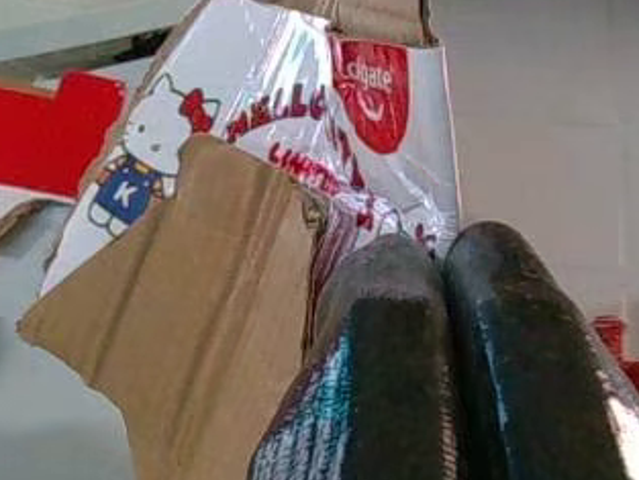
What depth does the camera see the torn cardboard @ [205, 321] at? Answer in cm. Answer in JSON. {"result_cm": 14.8}
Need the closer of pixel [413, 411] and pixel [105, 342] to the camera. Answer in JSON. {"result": "pixel [413, 411]"}
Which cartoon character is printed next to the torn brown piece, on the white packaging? A white cat with a red bow
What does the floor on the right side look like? Pale, plain and light grey
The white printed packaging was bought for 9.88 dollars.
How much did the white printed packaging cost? The white printed packaging cost 9.88 dollars.
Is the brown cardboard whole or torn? The brown cardboard is torn, with uneven edges.
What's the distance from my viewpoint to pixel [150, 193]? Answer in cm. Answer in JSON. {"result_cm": 16.2}
